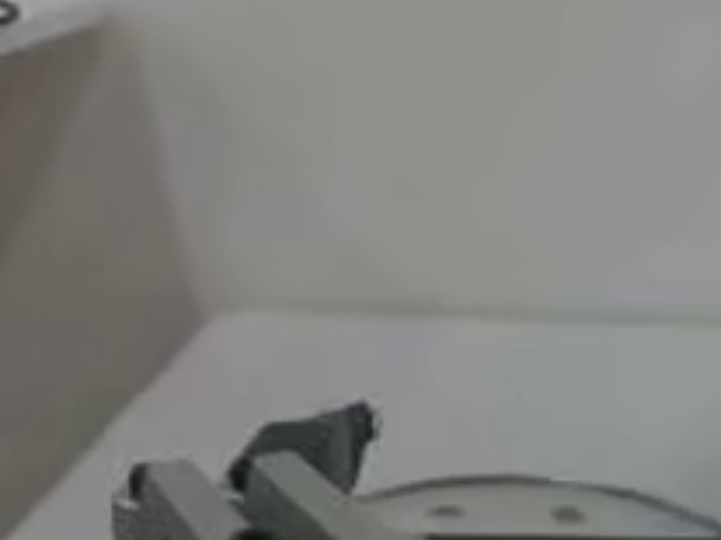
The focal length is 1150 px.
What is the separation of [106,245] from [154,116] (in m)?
0.098

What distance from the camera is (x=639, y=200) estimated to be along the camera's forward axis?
0.703 meters

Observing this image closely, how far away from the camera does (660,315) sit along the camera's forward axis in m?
0.720

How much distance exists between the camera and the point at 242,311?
779 mm

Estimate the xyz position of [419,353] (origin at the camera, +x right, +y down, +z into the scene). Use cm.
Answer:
(3.8, 4.9, 70.1)

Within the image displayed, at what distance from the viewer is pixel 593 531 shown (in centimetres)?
50.7

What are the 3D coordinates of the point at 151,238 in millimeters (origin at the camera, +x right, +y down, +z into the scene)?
(-135, -23, 801)

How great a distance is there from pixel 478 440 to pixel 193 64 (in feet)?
1.039

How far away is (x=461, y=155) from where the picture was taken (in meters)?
0.725

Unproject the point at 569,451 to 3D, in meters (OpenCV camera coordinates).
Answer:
(0.107, 0.091, 0.583)

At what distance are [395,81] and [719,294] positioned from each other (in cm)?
24.5

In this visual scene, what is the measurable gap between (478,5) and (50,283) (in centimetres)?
35.5

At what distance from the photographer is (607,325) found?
28.21 inches

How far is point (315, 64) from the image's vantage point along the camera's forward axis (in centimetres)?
73.4

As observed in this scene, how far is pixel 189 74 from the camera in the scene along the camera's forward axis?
2.486 feet

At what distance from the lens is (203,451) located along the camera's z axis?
61.3cm
